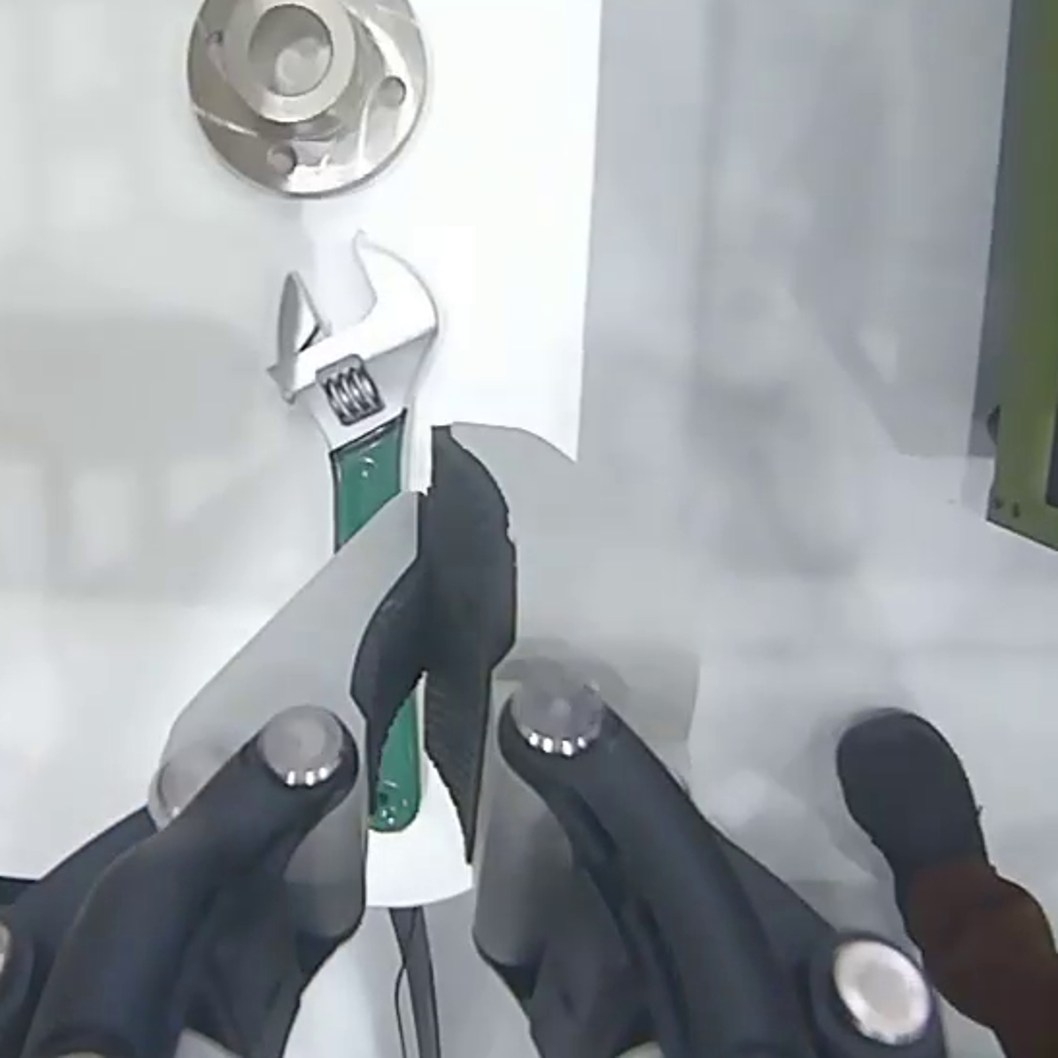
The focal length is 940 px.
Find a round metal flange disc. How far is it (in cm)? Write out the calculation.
Pixel: (308, 49)
Endpoints: (188, 68), (426, 68)
Size in the image = 426 − 188 = 238 px
Real size ≈ 5.6 cm
Distance = focal length × real size ÷ size in the image = 940 × 5.6 ÷ 238 = 22.1 cm
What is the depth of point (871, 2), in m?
0.731
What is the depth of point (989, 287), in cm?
76.9
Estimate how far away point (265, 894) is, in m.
0.083
